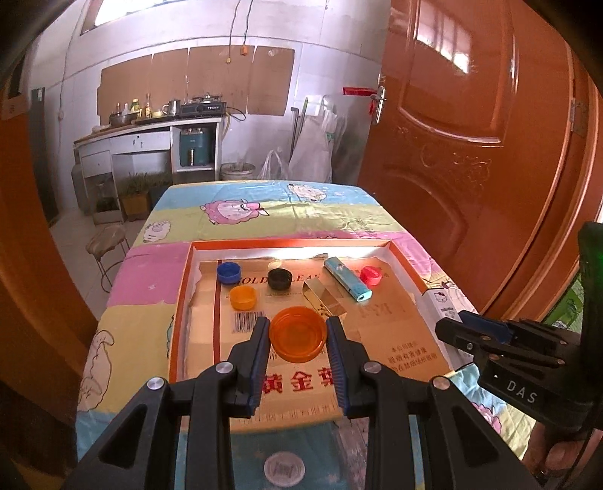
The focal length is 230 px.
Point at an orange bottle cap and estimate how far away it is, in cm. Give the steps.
Location: (298, 330)
Opposite edges: (297, 306), (297, 363)
Size in pixels = 363 - 306 = 57 px
Actual size ≈ 3.1 cm
Distance = focal length · actual size / size in pixels = 230 · 3.1 / 57 = 12.5 cm
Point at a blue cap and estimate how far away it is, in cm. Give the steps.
Location: (229, 271)
Opposite edges: (217, 273), (241, 273)
Size in pixels = 241 - 217 = 24 px
Actual size ≈ 3.0 cm
Distance = focal length · actual size / size in pixels = 230 · 3.0 / 24 = 28.8 cm
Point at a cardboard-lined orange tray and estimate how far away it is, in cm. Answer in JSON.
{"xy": [298, 395], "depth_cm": 18.3}
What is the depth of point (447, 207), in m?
0.59
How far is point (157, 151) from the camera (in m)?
1.40
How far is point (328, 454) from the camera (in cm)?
14.2
